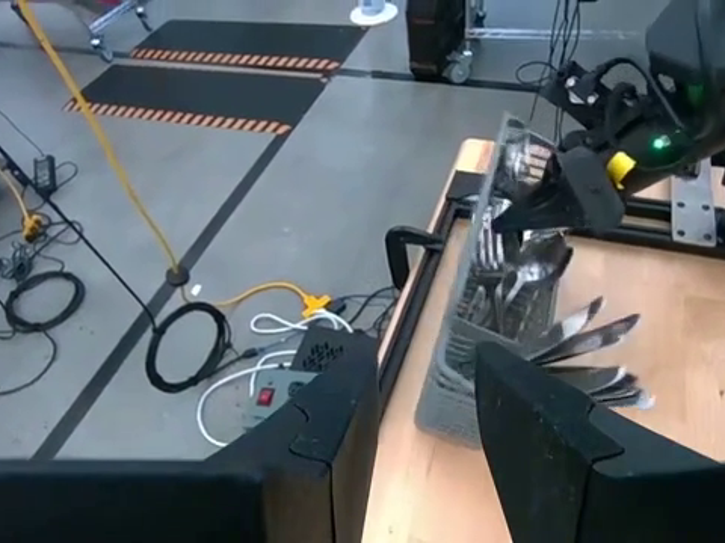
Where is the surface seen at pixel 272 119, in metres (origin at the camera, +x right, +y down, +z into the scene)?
(-0.440, -0.749, 2.448)

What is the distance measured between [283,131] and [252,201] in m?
0.48

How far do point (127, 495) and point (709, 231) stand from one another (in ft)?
2.35

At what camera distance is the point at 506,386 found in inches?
3.44

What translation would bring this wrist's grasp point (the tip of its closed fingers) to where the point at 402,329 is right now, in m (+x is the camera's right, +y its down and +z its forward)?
(0.032, 0.049, 0.470)

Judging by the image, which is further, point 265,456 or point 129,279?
point 129,279

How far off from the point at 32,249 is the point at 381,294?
4.977 feet

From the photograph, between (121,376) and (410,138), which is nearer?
(121,376)

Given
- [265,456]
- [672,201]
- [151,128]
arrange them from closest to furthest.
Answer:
1. [265,456]
2. [672,201]
3. [151,128]

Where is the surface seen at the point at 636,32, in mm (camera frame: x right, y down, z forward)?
(1228, -1073, 2118)

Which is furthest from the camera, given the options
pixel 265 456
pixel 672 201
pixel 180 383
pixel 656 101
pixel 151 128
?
pixel 151 128

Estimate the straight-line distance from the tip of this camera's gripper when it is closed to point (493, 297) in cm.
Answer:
35.3

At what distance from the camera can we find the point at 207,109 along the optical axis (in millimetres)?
2593

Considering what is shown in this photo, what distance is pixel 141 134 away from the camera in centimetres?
253.9

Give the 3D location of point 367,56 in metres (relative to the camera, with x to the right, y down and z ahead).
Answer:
(0.032, -1.185, 2.703)

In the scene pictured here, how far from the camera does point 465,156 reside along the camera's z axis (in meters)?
0.78

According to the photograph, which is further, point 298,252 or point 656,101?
point 298,252

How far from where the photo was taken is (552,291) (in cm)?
46.1

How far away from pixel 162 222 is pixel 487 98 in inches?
61.84

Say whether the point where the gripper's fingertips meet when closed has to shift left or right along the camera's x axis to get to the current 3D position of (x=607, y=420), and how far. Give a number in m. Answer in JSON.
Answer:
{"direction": "right", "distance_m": 0.018}

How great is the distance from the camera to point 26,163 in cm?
251.1

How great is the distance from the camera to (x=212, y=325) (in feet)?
5.47

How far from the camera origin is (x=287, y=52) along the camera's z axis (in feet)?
9.38

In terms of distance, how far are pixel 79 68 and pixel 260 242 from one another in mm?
2120

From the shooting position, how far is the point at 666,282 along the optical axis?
576 mm

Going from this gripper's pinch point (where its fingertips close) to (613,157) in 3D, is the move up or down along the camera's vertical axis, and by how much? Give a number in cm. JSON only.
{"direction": "up", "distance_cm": 10.3}

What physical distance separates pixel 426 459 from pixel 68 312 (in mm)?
1777
